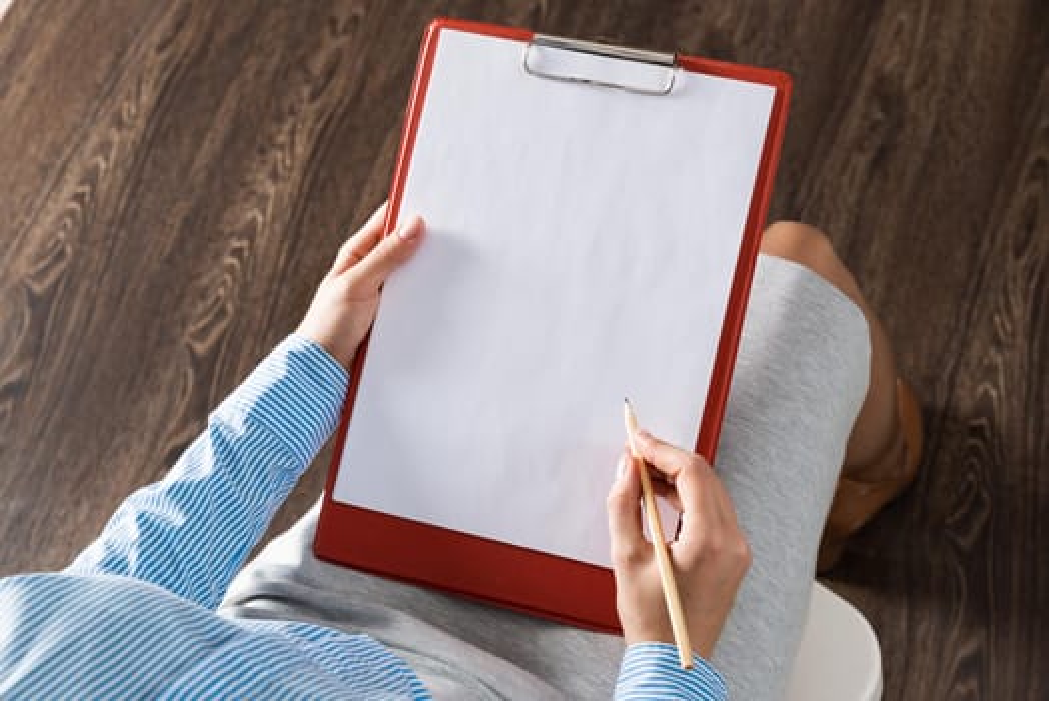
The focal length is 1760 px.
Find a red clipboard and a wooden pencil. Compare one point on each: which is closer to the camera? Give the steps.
Red clipboard: at (483, 553), depth ≈ 111.0 cm
Wooden pencil: at (659, 545), depth ≈ 100.8 cm
Depths: 100.8 < 111.0
Closer: wooden pencil
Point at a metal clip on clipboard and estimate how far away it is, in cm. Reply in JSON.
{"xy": [603, 69], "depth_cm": 109.5}
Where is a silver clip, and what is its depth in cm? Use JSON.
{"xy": [603, 55], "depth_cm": 109.5}
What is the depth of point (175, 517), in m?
1.065
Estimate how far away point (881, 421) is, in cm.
139.2
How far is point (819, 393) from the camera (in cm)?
119.5
